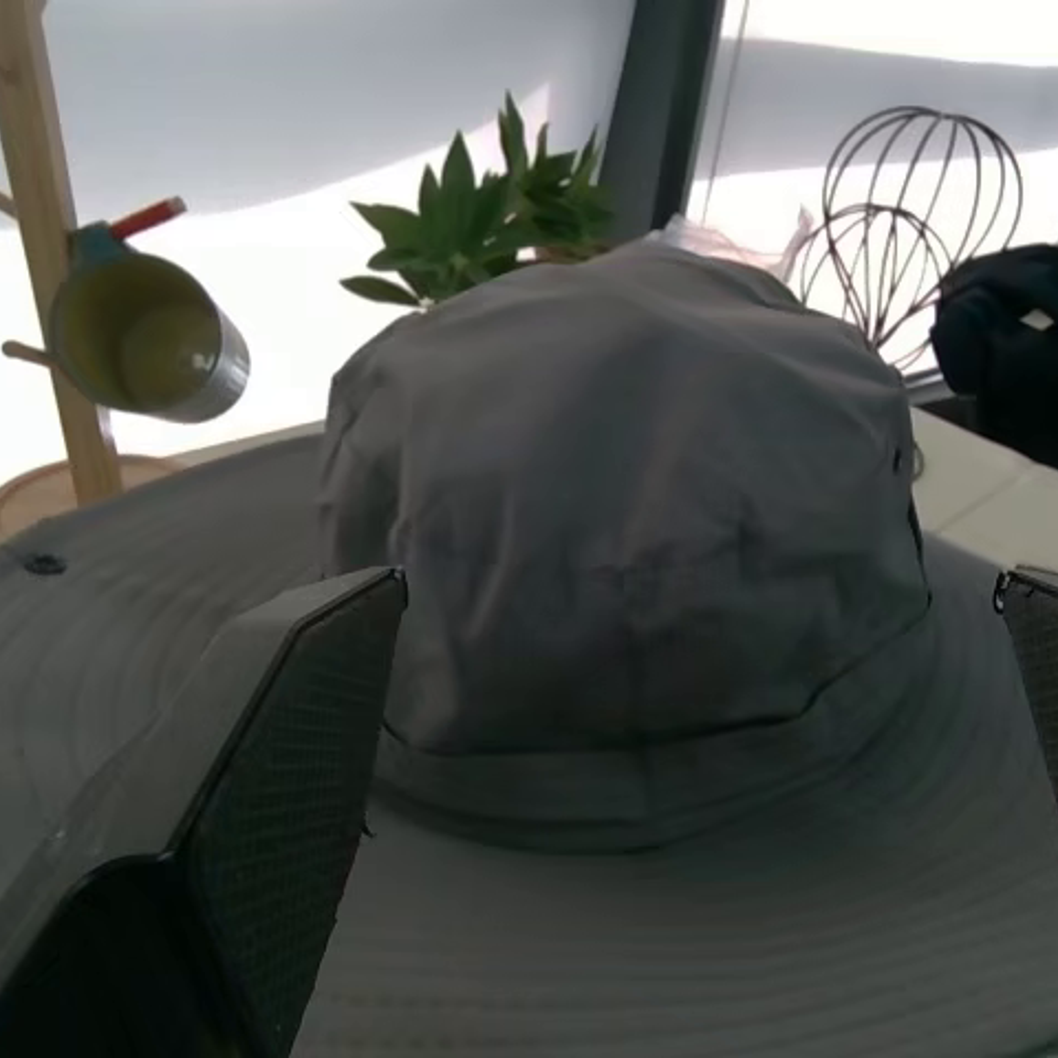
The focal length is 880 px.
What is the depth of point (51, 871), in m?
0.055
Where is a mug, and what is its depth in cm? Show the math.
Position in the image: (139, 340)
Opposite edges: (61, 290), (238, 393)
Apparent size = sqrt((238 - 61)^2 + (393 - 290)^2) = 205 px
Actual size: about 10.6 cm
Distance = focal length * actual size / apparent size = 880 * 10.6 / 205 = 45.5 cm
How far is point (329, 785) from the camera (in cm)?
8.1
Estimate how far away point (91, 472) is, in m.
0.515
